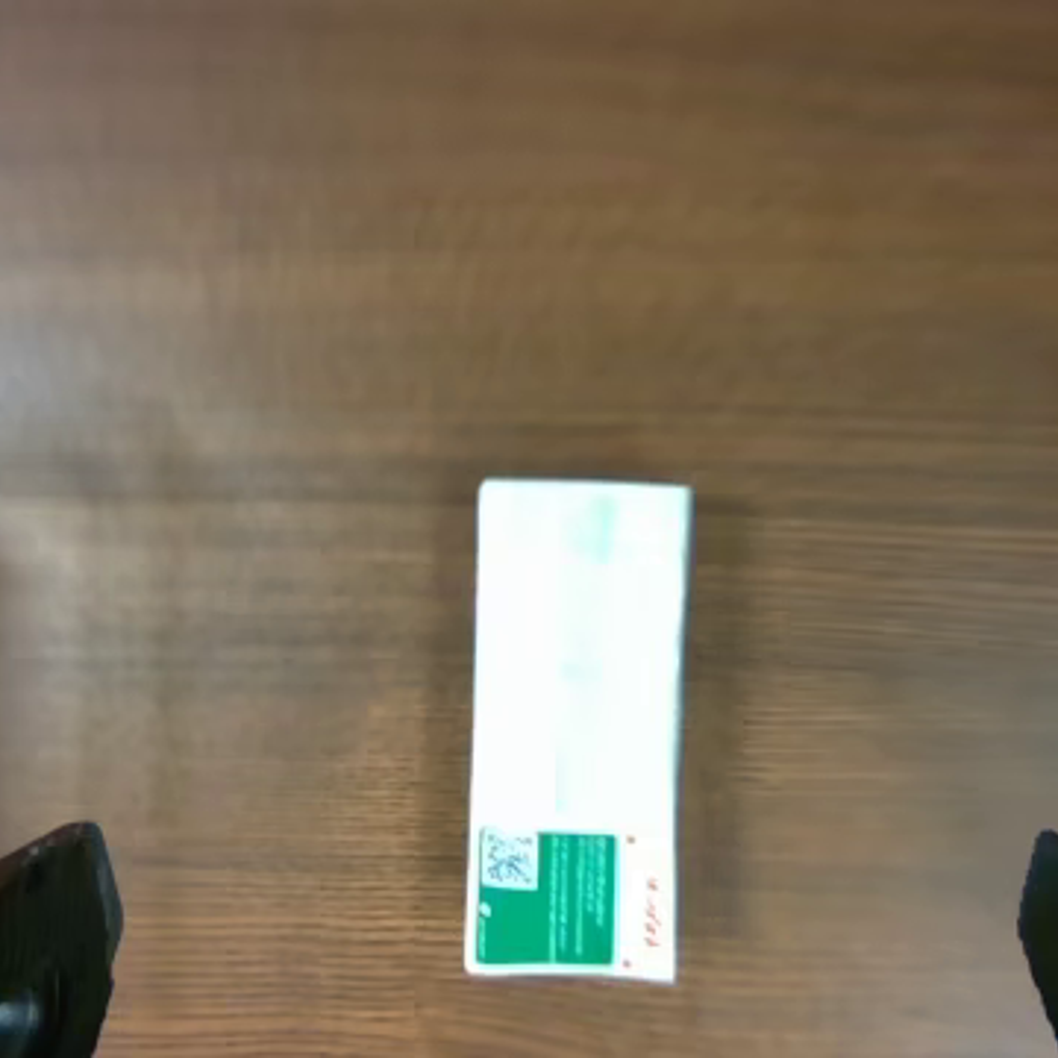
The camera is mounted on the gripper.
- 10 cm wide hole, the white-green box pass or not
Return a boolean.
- true
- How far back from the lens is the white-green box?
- Around 23.1 cm.
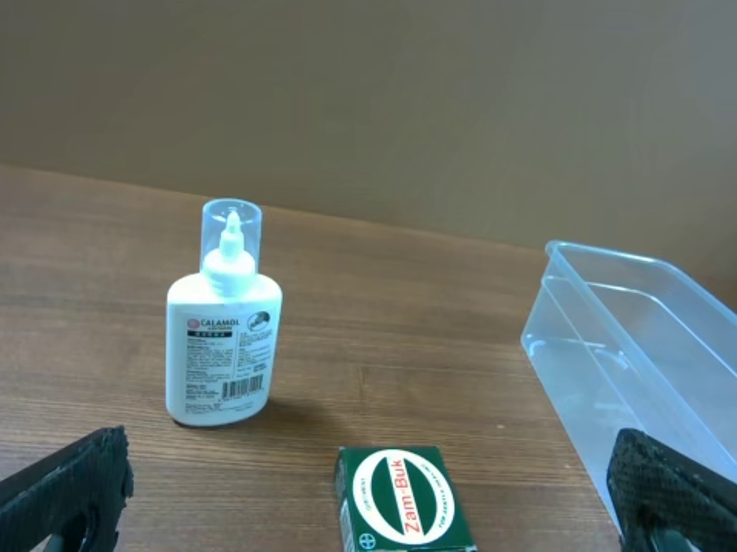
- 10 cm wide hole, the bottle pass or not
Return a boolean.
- true
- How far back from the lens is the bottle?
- Around 26.2 cm.
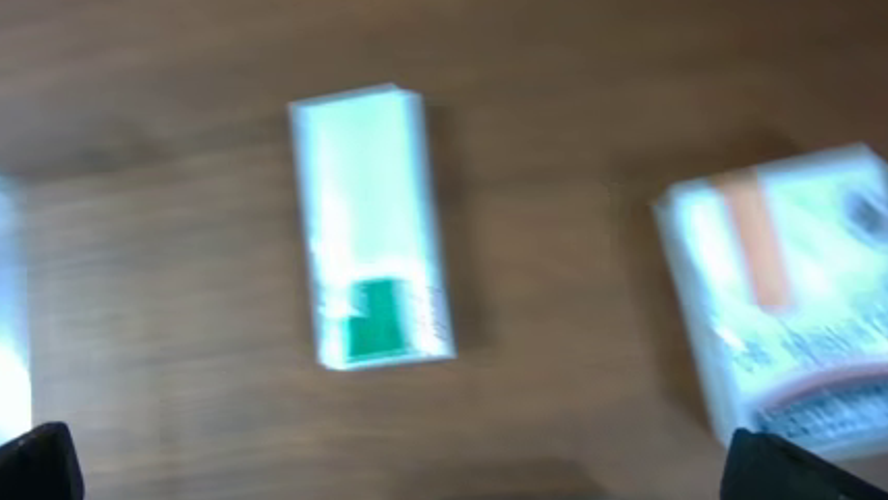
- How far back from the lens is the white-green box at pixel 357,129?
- Around 30.6 cm.
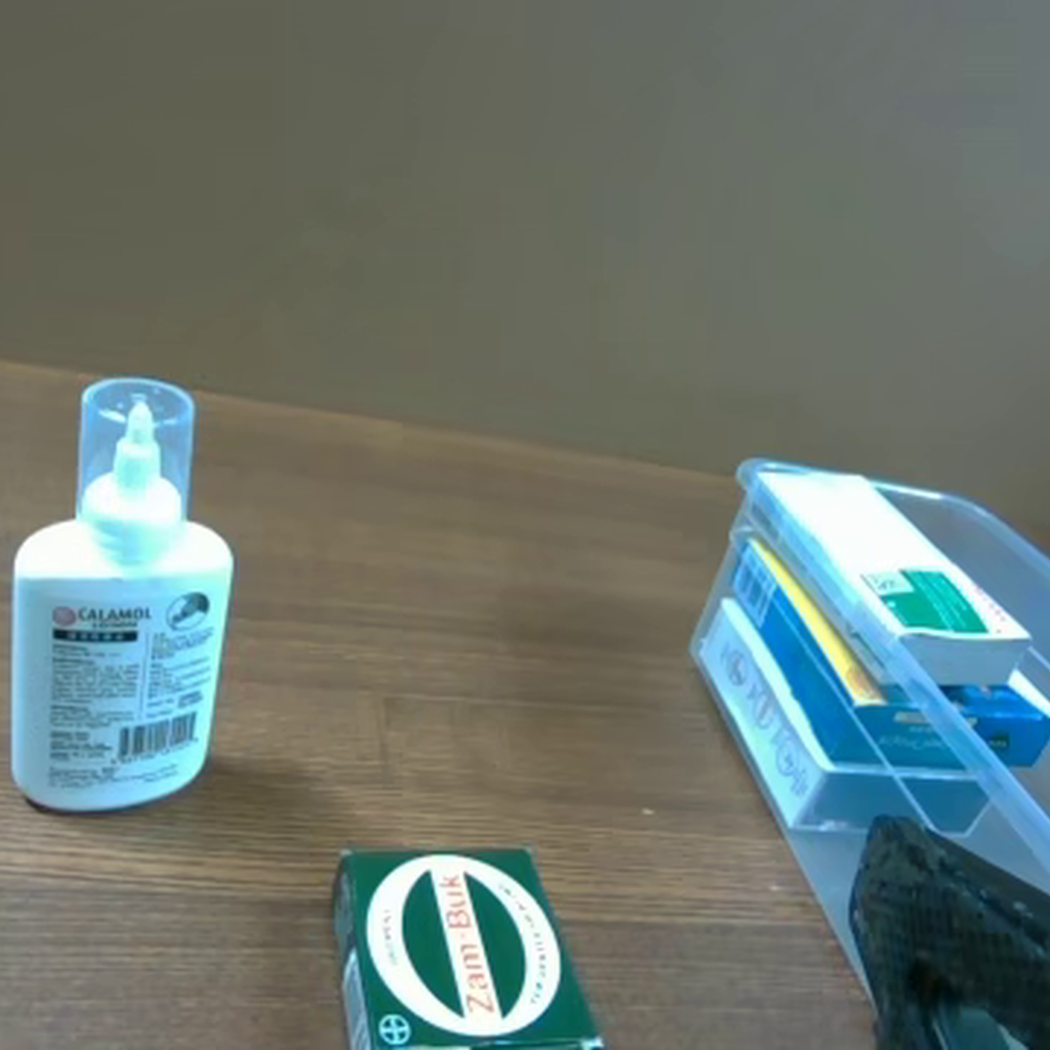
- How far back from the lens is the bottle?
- Around 26.3 cm.
